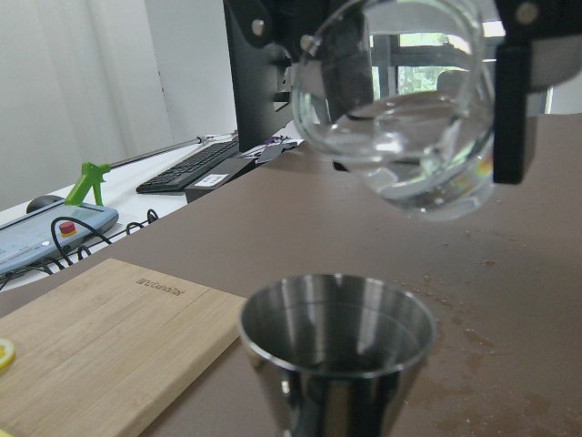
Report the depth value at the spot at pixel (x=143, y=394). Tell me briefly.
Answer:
The spot at pixel (x=143, y=394) sits 328 mm from the camera.
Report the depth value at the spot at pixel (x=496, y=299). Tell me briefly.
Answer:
The spot at pixel (x=496, y=299) sits 421 mm from the camera.
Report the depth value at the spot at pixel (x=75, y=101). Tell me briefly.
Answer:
The spot at pixel (x=75, y=101) sits 2393 mm from the camera.
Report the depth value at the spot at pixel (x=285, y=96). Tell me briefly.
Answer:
The spot at pixel (x=285, y=96) sits 1113 mm from the camera.
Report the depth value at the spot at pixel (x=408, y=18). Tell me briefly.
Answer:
The spot at pixel (x=408, y=18) sits 110 mm from the camera.
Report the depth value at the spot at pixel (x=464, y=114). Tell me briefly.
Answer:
The spot at pixel (x=464, y=114) sits 105 mm from the camera.
